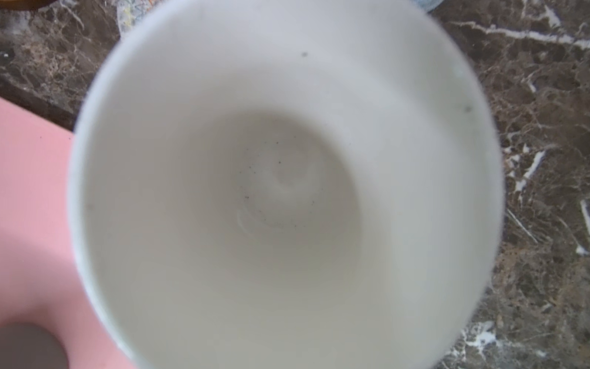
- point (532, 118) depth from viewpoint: 22.5 cm
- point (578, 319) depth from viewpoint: 23.2 cm
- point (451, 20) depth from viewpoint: 21.8 cm
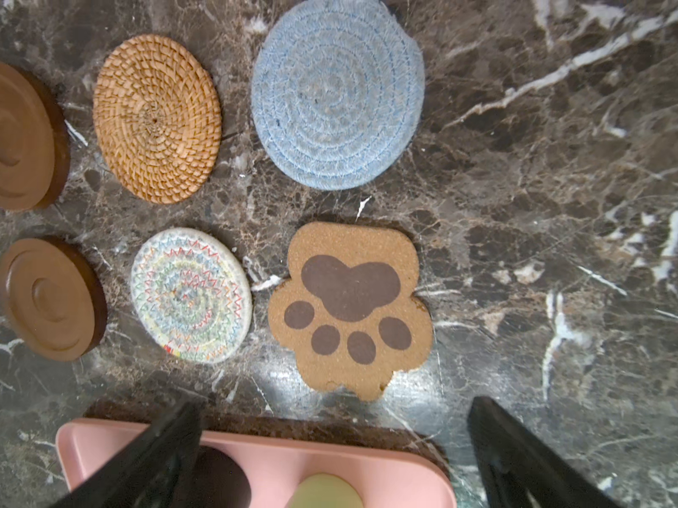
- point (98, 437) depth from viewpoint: 28.4 cm
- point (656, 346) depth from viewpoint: 17.2 cm
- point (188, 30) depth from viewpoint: 19.0 cm
